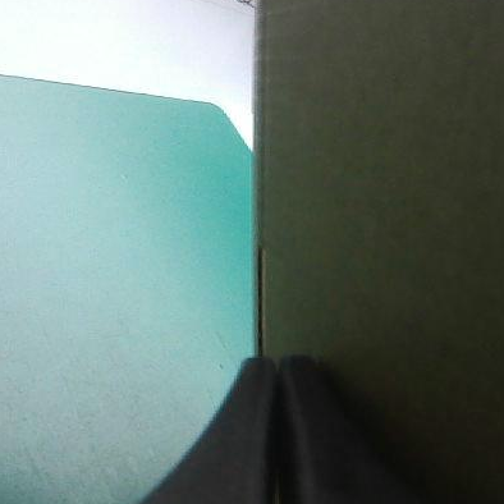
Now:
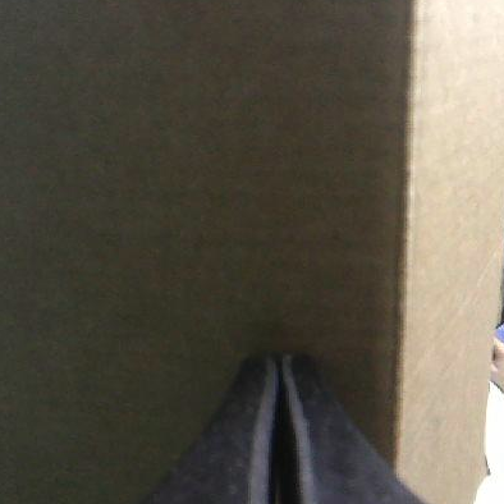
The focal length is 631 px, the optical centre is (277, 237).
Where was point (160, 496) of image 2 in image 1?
on the gripper
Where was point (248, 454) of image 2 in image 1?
on the gripper
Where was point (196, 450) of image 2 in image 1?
on the gripper
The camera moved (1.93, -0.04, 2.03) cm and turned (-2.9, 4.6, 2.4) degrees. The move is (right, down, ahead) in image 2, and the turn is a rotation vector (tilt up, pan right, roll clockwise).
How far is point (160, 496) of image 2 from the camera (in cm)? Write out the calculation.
Same point in image 1: it moves with the camera, so can't triangulate
Estimated depth: about 7.3 cm
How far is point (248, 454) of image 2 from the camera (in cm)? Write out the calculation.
Same point in image 1: it moves with the camera, so can't triangulate
Estimated depth: about 8.2 cm
